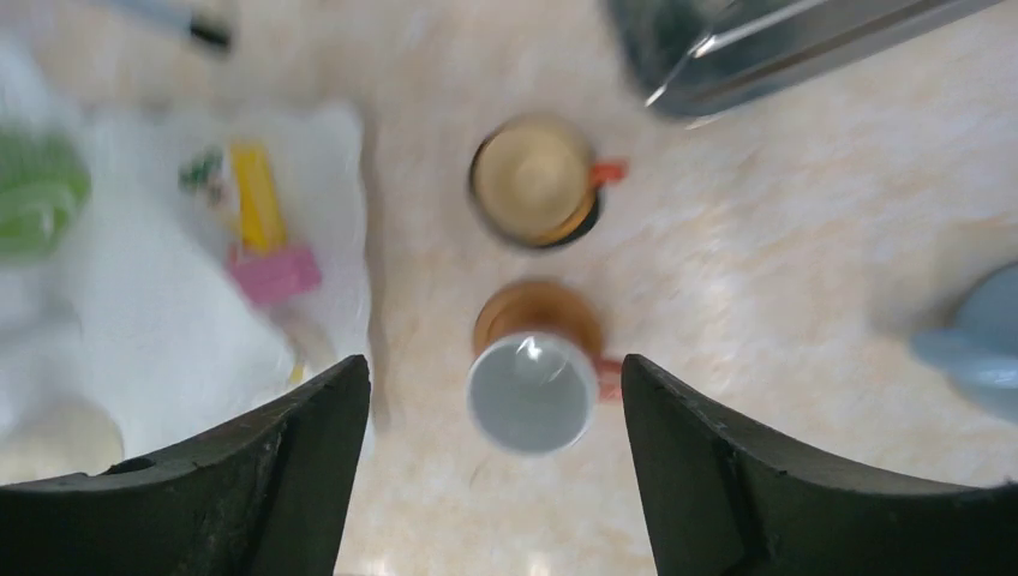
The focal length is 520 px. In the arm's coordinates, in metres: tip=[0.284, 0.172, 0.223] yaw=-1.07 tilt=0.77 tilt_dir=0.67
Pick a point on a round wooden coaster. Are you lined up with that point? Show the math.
Round wooden coaster: pixel (536, 305)
Going straight down, the gripper lands at: (547, 287)
Error right in the image ≈ -0.008 m
Error up in the image ≈ -0.012 m
Image right, in the arm's axes = (cos(yaw), sin(yaw)) = (cos(-1.07), sin(-1.07)) = (0.480, -0.877)
Image up, in the arm's axes = (-sin(yaw), cos(yaw)) = (0.877, 0.480)
Move = error right × image right + error up × image up = -0.008 × (0.480, -0.877) + (-0.012) × (0.877, 0.480) = (-0.014, 0.001) m
Target = tip + move = (0.284, 0.172) + (-0.014, 0.001) = (0.270, 0.173) m
Length of the move = √((-0.014)² + 0.001²) = 0.014 m
Lined up (within 0.02 m)? 0.014 < 0.02, so yes
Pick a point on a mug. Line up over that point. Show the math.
Mug: pixel (539, 177)
Going straight down, the gripper lands at: (547, 287)
Error right in the image ≈ -0.001 m
Error up in the image ≈ 0.068 m
Image right, in the arm's axes = (cos(yaw), sin(yaw)) = (cos(-1.07), sin(-1.07)) = (0.480, -0.877)
Image up, in the arm's axes = (-sin(yaw), cos(yaw)) = (0.877, 0.480)
Move = error right × image right + error up × image up = -0.001 × (0.480, -0.877) + 0.068 × (0.877, 0.480) = (0.059, 0.034) m
Target = tip + move = (0.284, 0.172) + (0.059, 0.034) = (0.343, 0.206) m
Length of the move = √(0.059² + 0.034²) = 0.068 m
Lined up already (within 0.02 m)? 0.068 ≥ 0.02, so no
